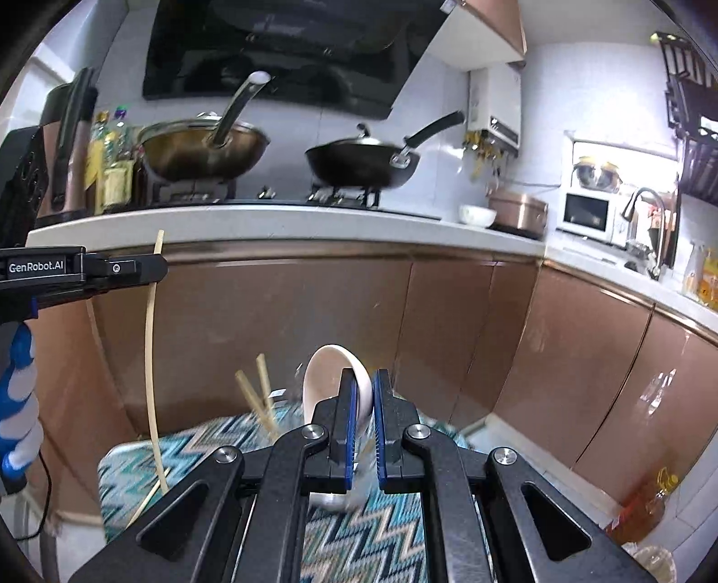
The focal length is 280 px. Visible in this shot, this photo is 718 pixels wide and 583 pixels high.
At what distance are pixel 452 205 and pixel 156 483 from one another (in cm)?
146.5

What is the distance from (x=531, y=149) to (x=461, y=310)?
1278 mm

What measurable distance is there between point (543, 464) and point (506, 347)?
1.740ft

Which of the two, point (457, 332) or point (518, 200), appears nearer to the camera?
point (457, 332)

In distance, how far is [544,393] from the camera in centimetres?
80.5

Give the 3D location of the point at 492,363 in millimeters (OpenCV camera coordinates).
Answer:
(453, 241, 852)

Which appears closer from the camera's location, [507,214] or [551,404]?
[551,404]

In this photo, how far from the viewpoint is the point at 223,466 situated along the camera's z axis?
0.192ft

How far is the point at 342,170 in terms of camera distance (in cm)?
66.0

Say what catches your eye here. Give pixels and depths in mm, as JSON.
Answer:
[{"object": "ceramic spoon", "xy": [329, 377], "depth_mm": 140}, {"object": "zigzag mat", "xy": [200, 450], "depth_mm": 323}]

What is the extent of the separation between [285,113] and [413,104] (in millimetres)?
587

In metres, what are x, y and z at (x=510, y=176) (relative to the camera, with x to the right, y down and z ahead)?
(0.886, -0.688, 1.372)

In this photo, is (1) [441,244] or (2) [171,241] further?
(1) [441,244]

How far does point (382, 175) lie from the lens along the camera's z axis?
664 millimetres

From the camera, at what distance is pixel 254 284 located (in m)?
0.394

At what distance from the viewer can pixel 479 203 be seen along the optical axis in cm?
138.0

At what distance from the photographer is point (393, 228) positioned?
1.562 feet

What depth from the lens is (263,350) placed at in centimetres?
43.2
